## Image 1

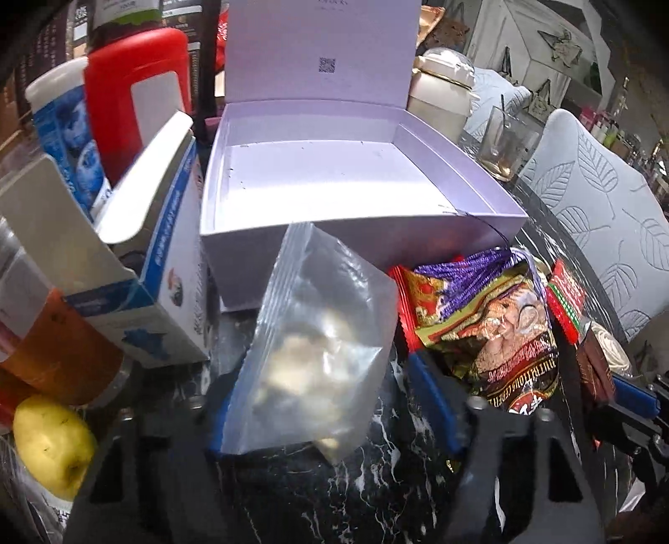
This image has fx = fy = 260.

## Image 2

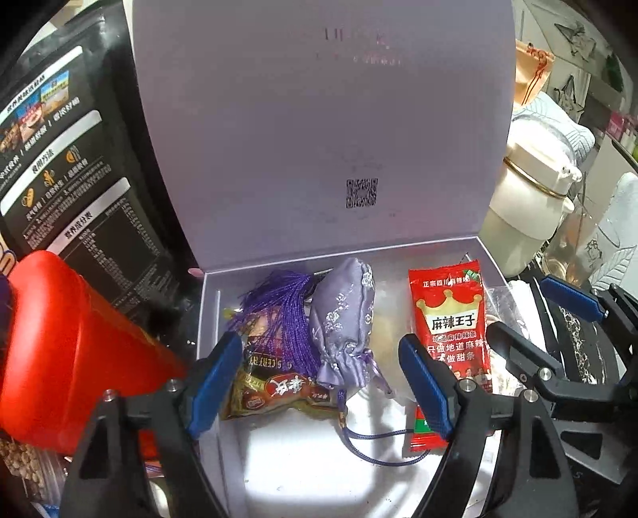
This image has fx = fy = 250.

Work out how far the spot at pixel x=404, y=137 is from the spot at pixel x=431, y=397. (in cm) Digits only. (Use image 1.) 30.6
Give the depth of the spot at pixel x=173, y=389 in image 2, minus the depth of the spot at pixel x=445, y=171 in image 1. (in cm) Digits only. -16.6
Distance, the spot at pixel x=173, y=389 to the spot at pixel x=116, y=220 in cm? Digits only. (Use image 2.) 13.3
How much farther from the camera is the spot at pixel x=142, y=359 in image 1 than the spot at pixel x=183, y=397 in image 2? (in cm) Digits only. 3.3
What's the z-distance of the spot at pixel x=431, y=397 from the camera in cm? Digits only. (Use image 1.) 8.0
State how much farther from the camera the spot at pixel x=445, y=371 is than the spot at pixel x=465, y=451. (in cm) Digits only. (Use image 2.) 3.5
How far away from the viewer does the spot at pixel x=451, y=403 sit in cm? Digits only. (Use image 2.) 6.3
